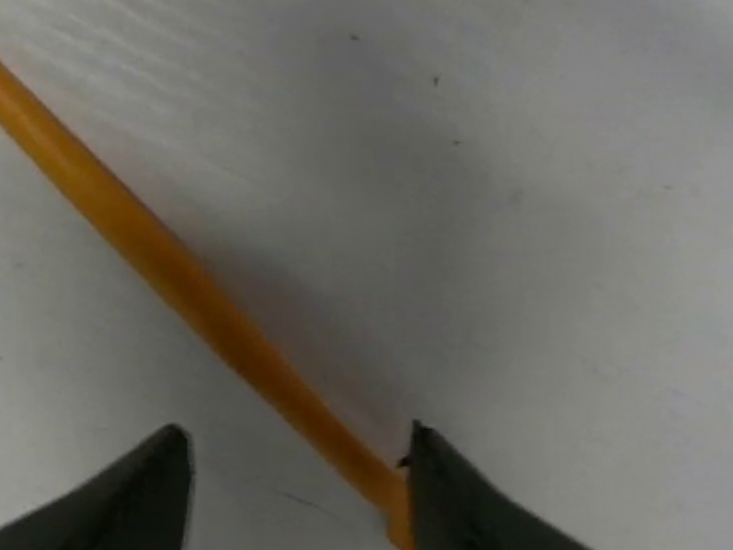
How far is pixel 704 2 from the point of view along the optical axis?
116mm

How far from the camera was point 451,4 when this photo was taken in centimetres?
11.6

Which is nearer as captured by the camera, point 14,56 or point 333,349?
point 14,56

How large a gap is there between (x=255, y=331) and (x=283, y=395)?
1.5cm

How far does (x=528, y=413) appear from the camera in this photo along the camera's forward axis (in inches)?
6.02

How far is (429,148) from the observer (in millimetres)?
127

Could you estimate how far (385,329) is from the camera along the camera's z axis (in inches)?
5.65

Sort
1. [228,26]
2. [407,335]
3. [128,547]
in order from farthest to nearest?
[407,335] > [228,26] > [128,547]

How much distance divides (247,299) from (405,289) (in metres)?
0.03

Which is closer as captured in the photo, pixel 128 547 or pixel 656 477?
pixel 128 547

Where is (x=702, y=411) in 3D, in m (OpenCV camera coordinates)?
(0.065, 0.027, 0.153)

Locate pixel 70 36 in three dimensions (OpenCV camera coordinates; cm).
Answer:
(-4.4, -3.5, 11.8)

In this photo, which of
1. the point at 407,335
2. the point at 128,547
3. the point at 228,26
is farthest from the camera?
the point at 407,335

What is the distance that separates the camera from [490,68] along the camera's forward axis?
0.396ft

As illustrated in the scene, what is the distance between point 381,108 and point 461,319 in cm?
4.1

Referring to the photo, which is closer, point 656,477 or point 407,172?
point 407,172

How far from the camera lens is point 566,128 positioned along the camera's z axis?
125 mm

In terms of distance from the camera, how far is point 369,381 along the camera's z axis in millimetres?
149

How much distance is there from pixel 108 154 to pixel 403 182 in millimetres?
48

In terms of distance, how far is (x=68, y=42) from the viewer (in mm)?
118

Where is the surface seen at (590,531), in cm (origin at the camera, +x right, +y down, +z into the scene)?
(4.9, 5.6, 16.9)

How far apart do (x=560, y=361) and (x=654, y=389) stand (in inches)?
0.78

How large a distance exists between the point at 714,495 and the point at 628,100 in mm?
90
